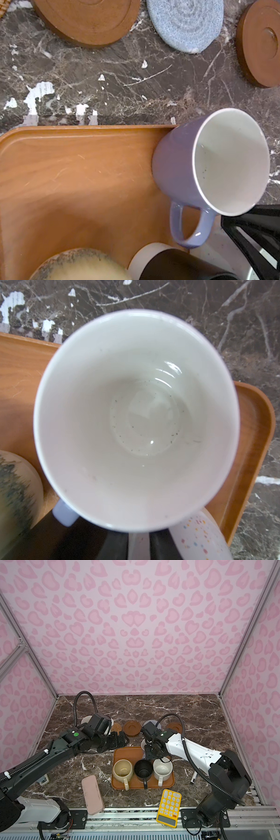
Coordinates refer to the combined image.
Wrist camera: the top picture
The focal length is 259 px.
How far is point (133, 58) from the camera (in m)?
0.275
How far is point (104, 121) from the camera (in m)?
0.265
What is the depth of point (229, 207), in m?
0.246
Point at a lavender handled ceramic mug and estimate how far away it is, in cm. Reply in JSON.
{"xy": [184, 167], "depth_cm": 22.8}
